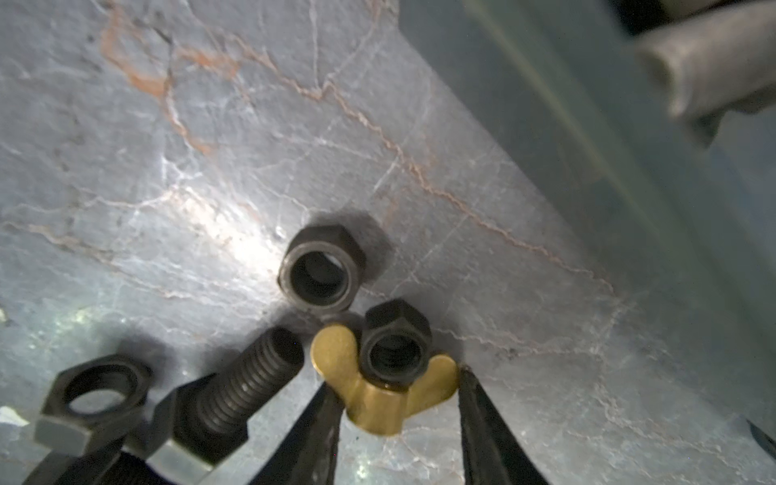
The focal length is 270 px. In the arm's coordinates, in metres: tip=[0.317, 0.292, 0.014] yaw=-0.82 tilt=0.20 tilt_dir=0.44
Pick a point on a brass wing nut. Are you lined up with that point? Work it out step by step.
Brass wing nut: at (378, 405)
Going straight down, the gripper lands at: (407, 394)
Gap right in the picture ≈ -0.010 m
Gap up in the picture ≈ 0.005 m, after correcting for the viewing angle (in raw pixels, the point is below the landing spot)
Picture right, in the arm's axes = (cos(yaw), sin(yaw)) = (cos(-0.82), sin(-0.82)) = (0.682, -0.731)
Picture up, in the arm's axes = (-sin(yaw), cos(yaw)) = (0.731, 0.682)
Move = gap right · picture right + gap up · picture up = -0.010 · (0.682, -0.731) + 0.005 · (0.731, 0.682) = (-0.003, 0.011) m
Target = tip + move = (0.317, 0.292) + (-0.003, 0.011) = (0.314, 0.303) m
Length of the move = √((-0.003)² + 0.011²) = 0.011 m
Lined up (within 0.02 m)? 0.011 < 0.02, so yes
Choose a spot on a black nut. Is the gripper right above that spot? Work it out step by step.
Black nut: at (394, 352)
Going straight down, the gripper lands at: (407, 394)
Gap right in the picture ≈ -0.005 m
Gap up in the picture ≈ 0.017 m
Picture right, in the arm's axes = (cos(yaw), sin(yaw)) = (cos(-0.82), sin(-0.82)) = (0.682, -0.731)
Picture up, in the arm's axes = (-sin(yaw), cos(yaw)) = (0.731, 0.682)
Move = gap right · picture right + gap up · picture up = -0.005 · (0.682, -0.731) + 0.017 · (0.731, 0.682) = (0.009, 0.015) m
Target = tip + move = (0.317, 0.292) + (0.009, 0.015) = (0.326, 0.307) m
Length of the move = √(0.009² + 0.015²) = 0.017 m
Lined up (within 0.02 m)? 0.017 < 0.02, so yes
